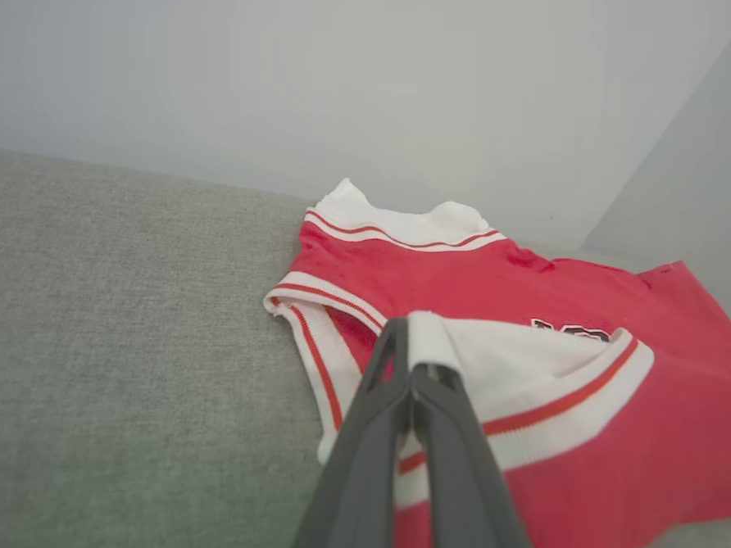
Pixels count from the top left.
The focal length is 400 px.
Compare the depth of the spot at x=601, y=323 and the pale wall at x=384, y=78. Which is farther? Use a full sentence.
Given the spot at x=601, y=323 and the pale wall at x=384, y=78, the farther one from the lens is the pale wall at x=384, y=78.
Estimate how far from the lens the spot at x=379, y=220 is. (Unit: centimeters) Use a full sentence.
The spot at x=379, y=220 has a depth from the camera of 28.3 centimetres.
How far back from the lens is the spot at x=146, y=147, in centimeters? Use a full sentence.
Looking through the camera, the spot at x=146, y=147 is about 44.0 centimetres away.
